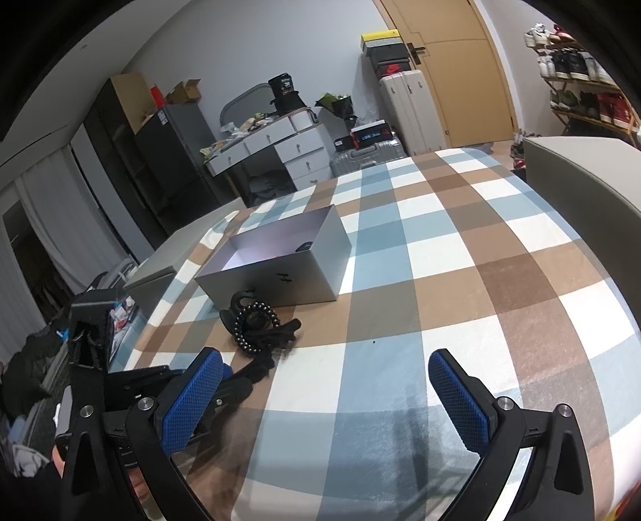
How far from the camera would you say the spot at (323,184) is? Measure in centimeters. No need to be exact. 60 centimeters
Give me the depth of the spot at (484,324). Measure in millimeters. 157 millimeters
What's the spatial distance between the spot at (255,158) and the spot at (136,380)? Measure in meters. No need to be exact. 2.26 meters
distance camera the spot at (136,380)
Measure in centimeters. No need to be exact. 16 centimeters
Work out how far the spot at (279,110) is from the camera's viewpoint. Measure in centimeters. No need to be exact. 147 centimeters
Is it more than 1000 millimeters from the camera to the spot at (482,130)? yes
